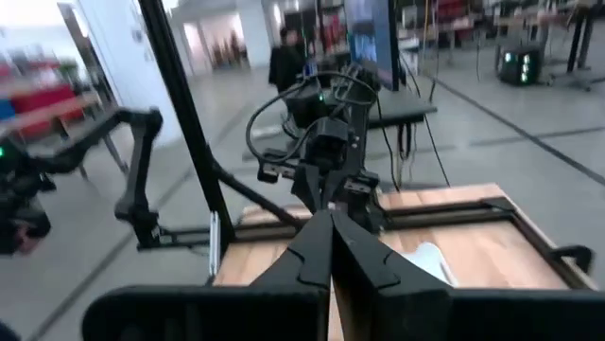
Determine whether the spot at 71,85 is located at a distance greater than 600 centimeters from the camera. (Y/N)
N
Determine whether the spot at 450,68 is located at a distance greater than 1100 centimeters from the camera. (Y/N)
N
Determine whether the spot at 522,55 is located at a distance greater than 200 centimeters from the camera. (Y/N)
Y
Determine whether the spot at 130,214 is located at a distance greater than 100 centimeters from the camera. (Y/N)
N
